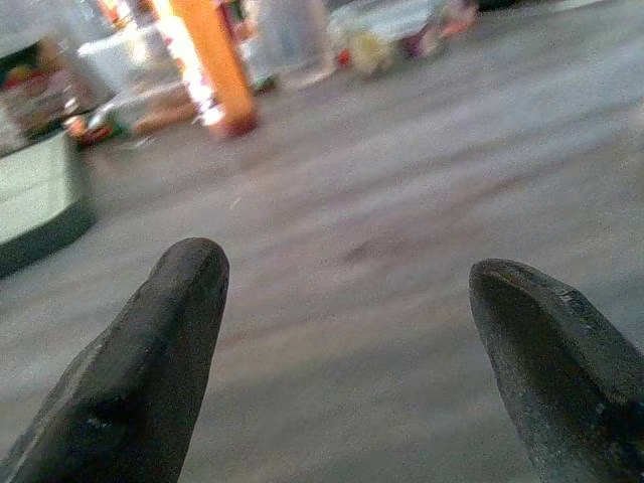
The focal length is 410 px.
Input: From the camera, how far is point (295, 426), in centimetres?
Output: 13.5 centimetres.
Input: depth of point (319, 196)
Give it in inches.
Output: 9.9 inches.
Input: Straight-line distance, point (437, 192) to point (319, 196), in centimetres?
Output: 7.2 centimetres.
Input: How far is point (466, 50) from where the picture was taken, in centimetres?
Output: 40.2 centimetres.
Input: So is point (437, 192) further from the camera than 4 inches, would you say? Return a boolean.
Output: True
